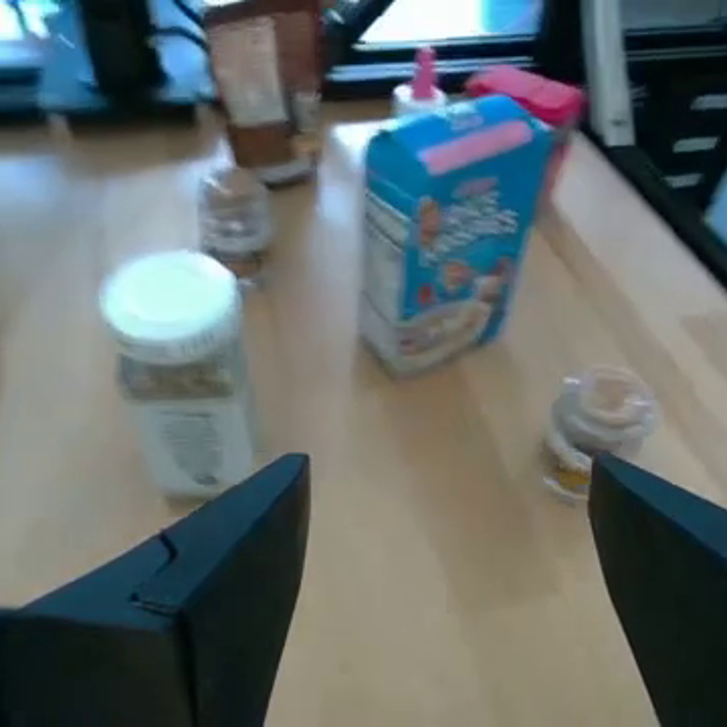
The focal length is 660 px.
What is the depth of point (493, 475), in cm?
30.9
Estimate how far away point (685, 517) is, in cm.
8.0
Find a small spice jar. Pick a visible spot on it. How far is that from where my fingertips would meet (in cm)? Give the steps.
Where the fingertips would meet: at (447, 484), depth ~ 11.0 cm
Small spice jar: at (172, 295), depth ~ 22.1 cm
Ahead = object depth - fingertip depth = 22.1 - 11.0 = 11.1 cm
Right of the fingertips ~ -8.3 cm
Down from the fingertips ~ -4.4 cm
Distance = sqrt(ahead**2 + right**2 + down**2) = sqrt(11.1**2 + (-8.3)**2 + (-4.4)**2) = 14.5 cm
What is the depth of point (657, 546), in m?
0.083
